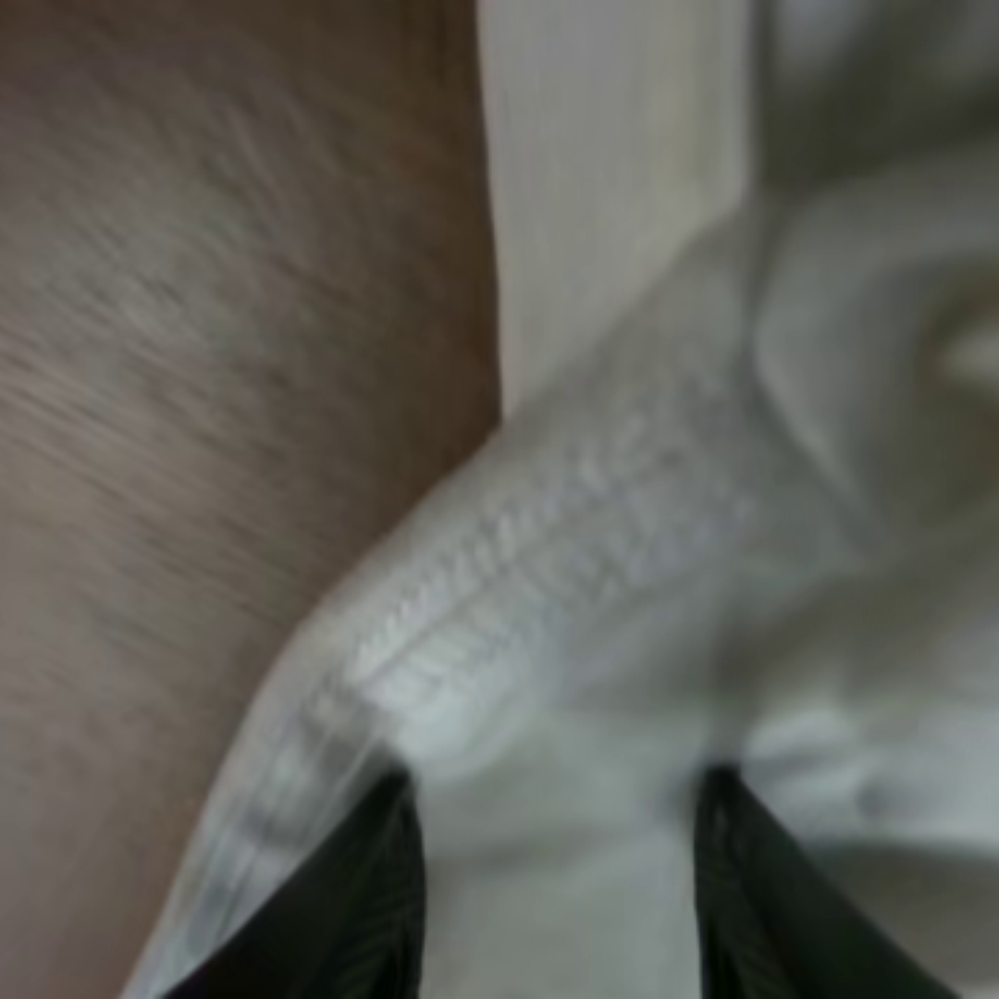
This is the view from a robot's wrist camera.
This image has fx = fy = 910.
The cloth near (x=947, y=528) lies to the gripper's right.
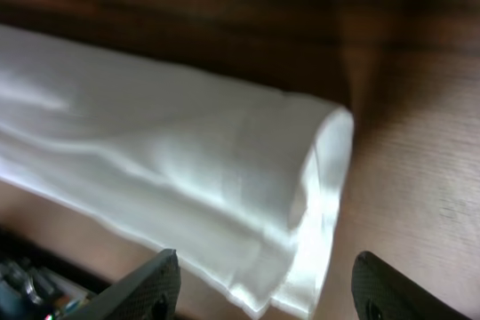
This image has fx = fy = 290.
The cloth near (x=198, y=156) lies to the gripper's left.
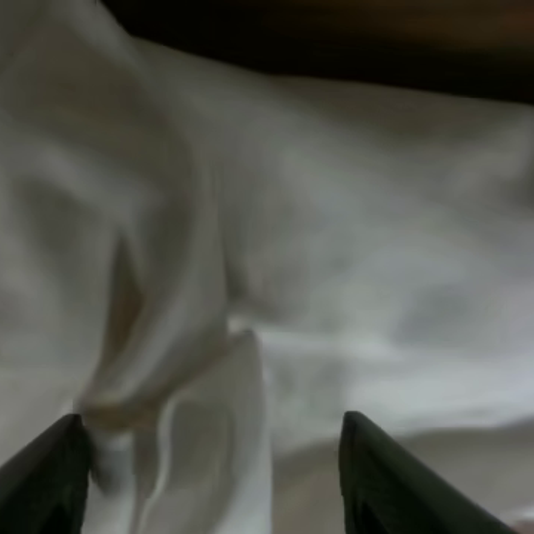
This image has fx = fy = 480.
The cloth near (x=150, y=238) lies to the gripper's left.
